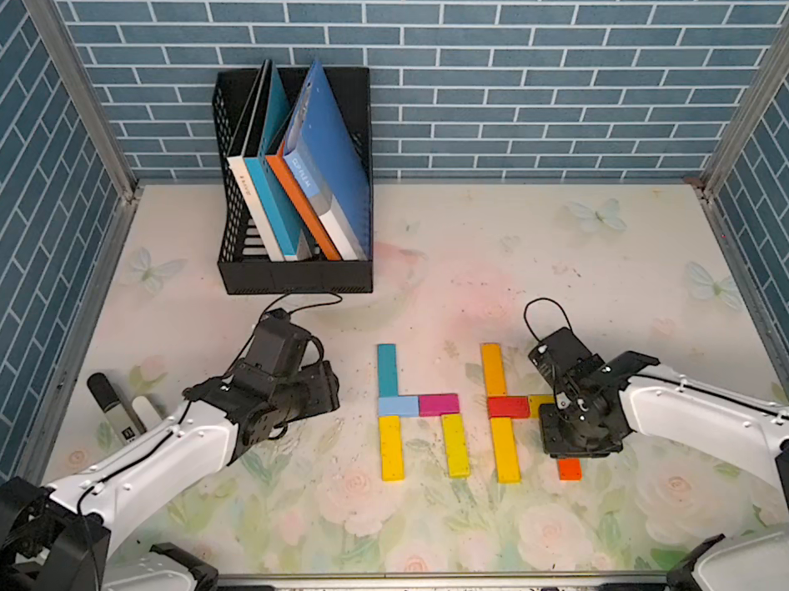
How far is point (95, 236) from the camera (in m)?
1.172
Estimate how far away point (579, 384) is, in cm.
68.9
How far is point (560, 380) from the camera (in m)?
0.745
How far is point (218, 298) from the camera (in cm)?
106.6
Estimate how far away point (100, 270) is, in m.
1.162
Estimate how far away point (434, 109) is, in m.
1.137
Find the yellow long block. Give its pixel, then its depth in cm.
(391, 438), 89.8 cm
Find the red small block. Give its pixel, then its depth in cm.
(497, 407), 93.7 cm
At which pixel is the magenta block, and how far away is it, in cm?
(429, 405), 92.0 cm
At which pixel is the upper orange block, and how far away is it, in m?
(493, 363), 0.980 m
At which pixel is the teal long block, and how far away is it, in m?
(388, 365), 0.981 m
